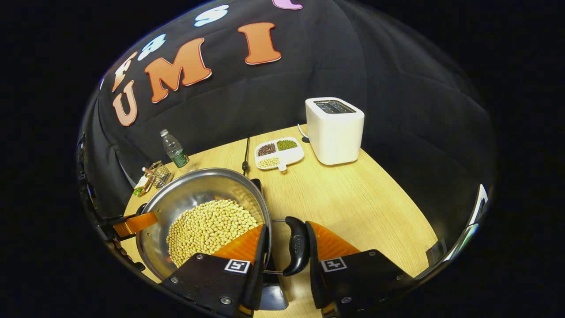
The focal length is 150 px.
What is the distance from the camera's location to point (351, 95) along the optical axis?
0.622 metres

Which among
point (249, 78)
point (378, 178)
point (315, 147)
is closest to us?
point (378, 178)

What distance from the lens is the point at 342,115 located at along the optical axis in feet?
0.907

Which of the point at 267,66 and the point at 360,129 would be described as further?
the point at 267,66

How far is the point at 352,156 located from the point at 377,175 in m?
0.093

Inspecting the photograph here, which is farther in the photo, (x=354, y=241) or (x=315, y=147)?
(x=315, y=147)

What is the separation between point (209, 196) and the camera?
244 mm

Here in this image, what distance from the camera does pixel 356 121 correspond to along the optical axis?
0.905ft

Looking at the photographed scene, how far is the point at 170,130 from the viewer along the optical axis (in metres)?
0.568

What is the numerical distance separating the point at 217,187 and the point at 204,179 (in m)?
0.031

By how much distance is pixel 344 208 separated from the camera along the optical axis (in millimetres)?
267

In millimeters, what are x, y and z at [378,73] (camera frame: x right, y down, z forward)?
(479, -507, 456)

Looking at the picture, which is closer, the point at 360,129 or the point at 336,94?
the point at 360,129

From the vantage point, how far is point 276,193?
13.40 inches

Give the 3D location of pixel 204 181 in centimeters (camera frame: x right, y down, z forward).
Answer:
(-15.2, 4.3, 23.8)

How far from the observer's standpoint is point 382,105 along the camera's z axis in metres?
0.551

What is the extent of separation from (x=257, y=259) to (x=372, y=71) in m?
0.875

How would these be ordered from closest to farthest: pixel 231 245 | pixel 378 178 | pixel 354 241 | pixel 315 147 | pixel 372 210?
pixel 231 245 → pixel 354 241 → pixel 372 210 → pixel 378 178 → pixel 315 147

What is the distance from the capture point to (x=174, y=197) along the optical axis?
0.220m

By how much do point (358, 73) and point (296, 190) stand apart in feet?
2.411

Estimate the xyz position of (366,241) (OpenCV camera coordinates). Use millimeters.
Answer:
(153, 168, 191)

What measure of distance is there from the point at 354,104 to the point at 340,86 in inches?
5.65

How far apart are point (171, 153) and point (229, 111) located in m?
0.344
